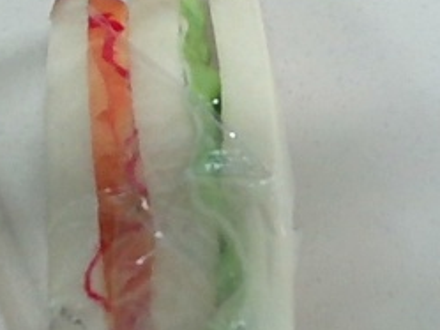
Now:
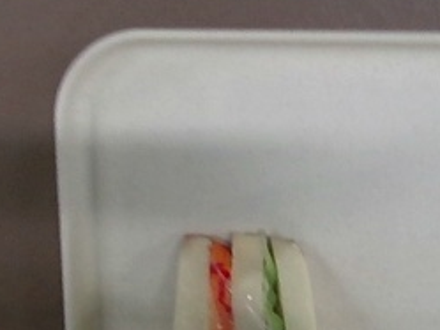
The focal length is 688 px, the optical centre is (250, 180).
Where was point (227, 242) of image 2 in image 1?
out of view
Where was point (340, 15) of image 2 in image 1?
out of view
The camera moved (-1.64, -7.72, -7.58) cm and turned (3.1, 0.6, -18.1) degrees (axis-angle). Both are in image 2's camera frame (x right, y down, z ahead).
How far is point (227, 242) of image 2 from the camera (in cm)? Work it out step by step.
Same point in image 1: out of view, so can't triangulate
Estimated depth: about 27.1 cm
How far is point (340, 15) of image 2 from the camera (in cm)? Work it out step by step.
Same point in image 1: out of view, so can't triangulate
Estimated depth: about 25.1 cm
